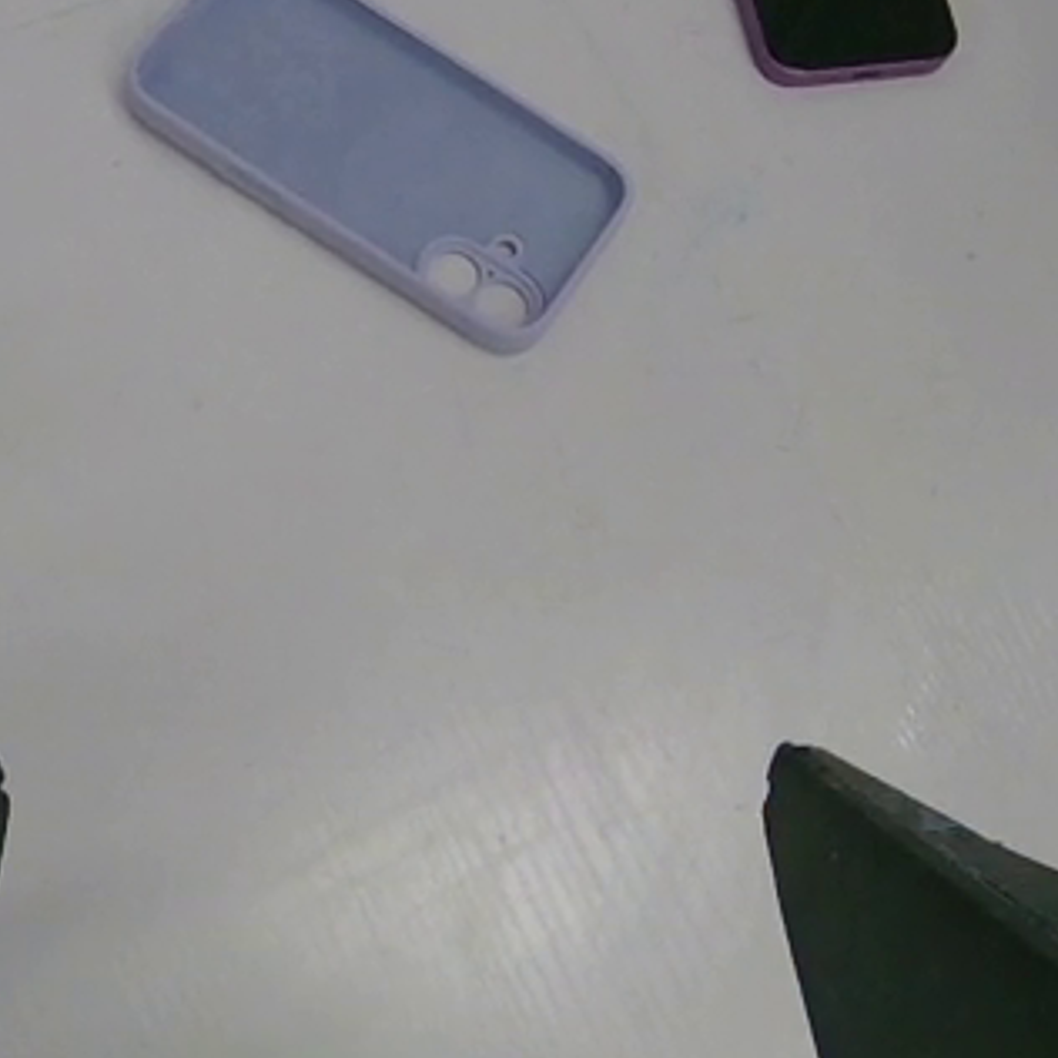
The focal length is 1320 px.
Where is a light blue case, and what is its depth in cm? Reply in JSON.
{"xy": [279, 82], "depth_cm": 40.6}
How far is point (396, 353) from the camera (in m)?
0.391
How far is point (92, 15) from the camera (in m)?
0.408
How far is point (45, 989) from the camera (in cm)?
33.4
